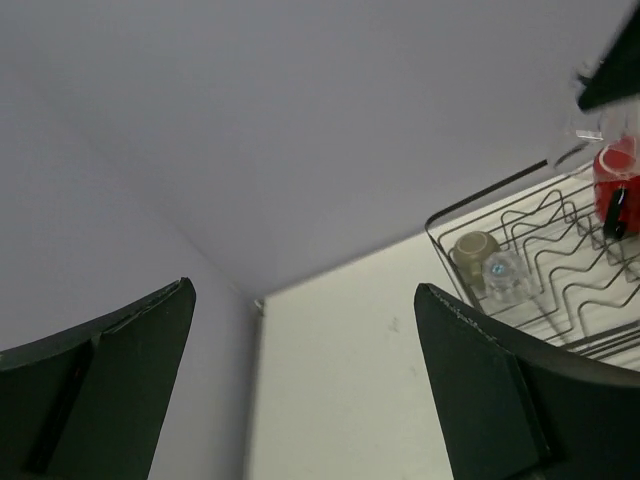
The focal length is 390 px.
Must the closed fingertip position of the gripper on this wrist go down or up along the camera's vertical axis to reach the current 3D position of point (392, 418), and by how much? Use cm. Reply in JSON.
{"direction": "down", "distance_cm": 20.9}

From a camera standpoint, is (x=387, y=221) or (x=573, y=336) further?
(x=387, y=221)

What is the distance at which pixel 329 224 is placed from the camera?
2.284 ft

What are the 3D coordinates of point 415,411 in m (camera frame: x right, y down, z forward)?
(0.123, 0.214, 0.494)

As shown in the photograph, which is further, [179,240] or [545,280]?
[179,240]

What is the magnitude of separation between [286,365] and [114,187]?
15.44 inches

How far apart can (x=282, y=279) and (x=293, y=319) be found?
95 mm

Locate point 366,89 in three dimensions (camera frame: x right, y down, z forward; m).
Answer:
(0.066, -0.212, 0.541)

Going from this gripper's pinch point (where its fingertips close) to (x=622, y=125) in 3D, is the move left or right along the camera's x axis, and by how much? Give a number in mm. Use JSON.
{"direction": "right", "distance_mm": 209}

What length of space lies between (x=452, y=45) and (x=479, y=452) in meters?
0.536

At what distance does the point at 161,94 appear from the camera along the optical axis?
534 mm

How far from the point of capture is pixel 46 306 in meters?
0.426

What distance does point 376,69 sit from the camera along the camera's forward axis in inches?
20.65

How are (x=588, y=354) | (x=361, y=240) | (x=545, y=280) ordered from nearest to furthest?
(x=588, y=354) → (x=545, y=280) → (x=361, y=240)

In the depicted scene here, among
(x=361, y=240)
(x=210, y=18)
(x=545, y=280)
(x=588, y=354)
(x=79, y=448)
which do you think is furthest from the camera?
(x=361, y=240)

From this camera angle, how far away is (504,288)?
0.457 metres

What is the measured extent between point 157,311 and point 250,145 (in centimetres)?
50.4

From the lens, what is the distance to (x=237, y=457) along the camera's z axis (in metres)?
0.601

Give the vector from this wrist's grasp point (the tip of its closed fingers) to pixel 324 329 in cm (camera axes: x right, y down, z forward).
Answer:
(1.6, 13.0, 51.7)

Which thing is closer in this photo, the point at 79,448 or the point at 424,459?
the point at 79,448

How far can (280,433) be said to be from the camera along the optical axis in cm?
57.0

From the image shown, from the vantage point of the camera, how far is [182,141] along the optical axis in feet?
1.907

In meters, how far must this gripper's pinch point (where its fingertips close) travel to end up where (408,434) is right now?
0.411

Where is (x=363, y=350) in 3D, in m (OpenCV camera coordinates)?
(0.068, 0.165, 0.597)

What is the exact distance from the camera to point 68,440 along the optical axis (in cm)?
7.7

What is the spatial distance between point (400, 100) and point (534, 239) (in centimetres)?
28.5

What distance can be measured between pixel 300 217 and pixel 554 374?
0.626m
